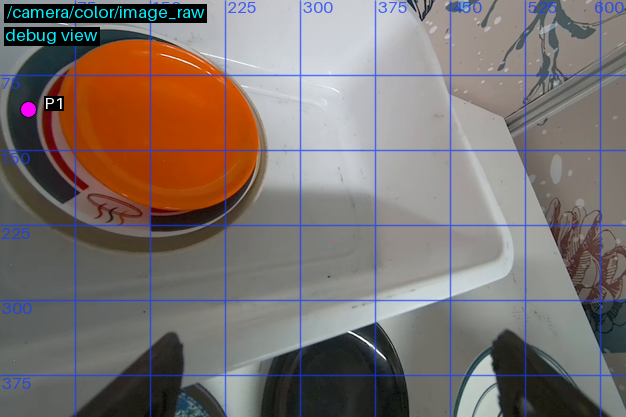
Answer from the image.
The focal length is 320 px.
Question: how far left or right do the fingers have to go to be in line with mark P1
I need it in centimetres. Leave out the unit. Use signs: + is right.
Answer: -19.5

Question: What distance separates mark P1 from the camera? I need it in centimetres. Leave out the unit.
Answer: 20.3

